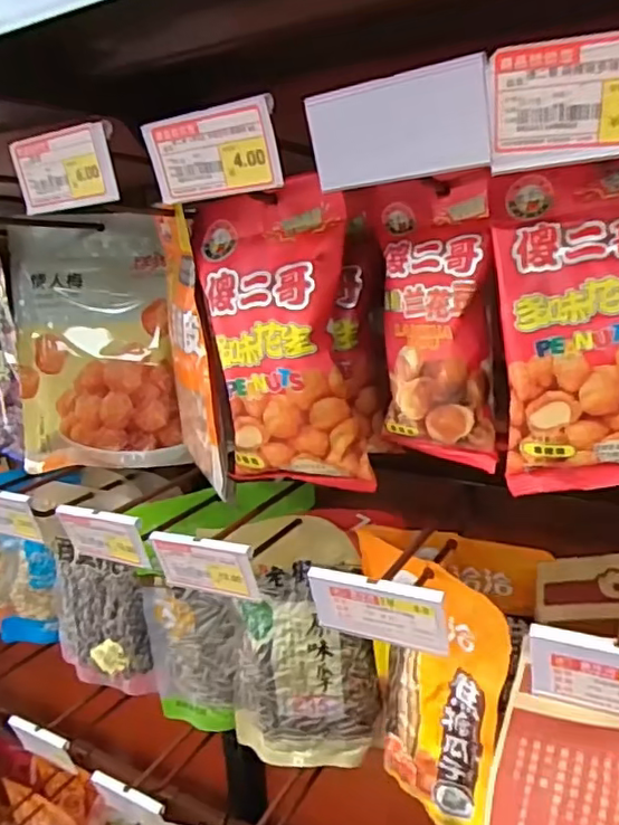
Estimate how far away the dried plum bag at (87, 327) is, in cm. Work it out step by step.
Opposite edges: (98, 216), (119, 469)
Real size ≈ 23.5 cm
Apparent size = √((119 - 98)² + (469 - 216)²) = 254 px
Focal length ≈ 660 px
Depth = focal length · real size / apparent size = 660 · 23.5 / 254 = 61.1 cm
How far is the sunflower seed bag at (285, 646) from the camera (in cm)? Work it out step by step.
Opposite edges: (307, 516), (305, 768)
Real size ≈ 22.7 cm
Apparent size = √((307 - 305)² + (768 - 516)²) = 252 px
Depth = focal length · real size / apparent size = 660 · 22.7 / 252 = 59.5 cm
